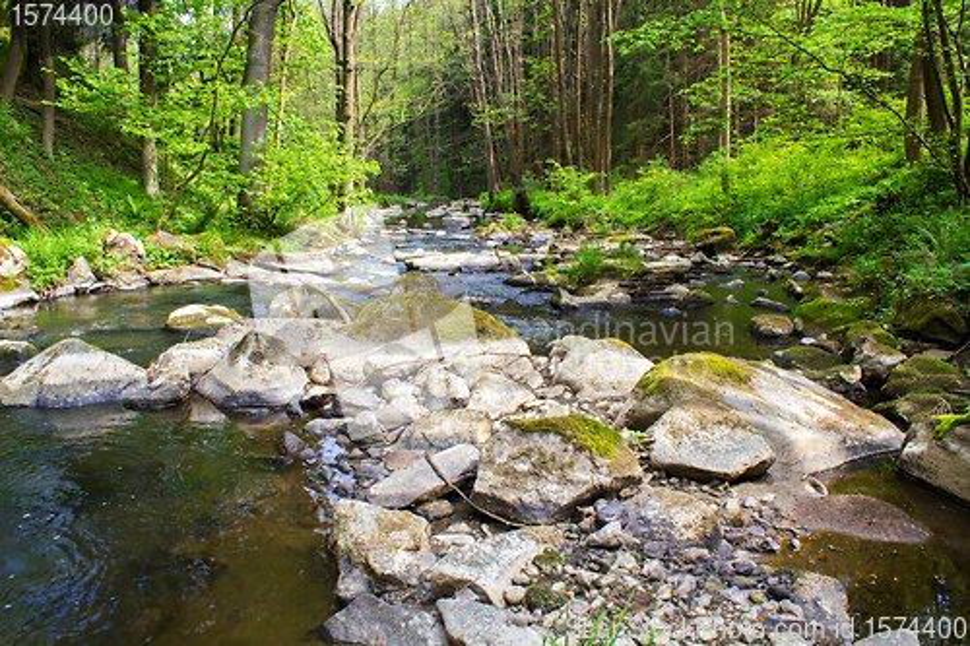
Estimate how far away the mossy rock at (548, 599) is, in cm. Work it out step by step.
Edge pixels: (525, 594), (565, 602)
Real span ≈ 18.4 cm
Span in pixels = √((565 − 525)² + (602 − 594)²) = 41 px
Focal length ≈ 530 px
Depth = focal length × real span ÷ span in pixels = 530 × 18.4 ÷ 41 = 237.9 cm
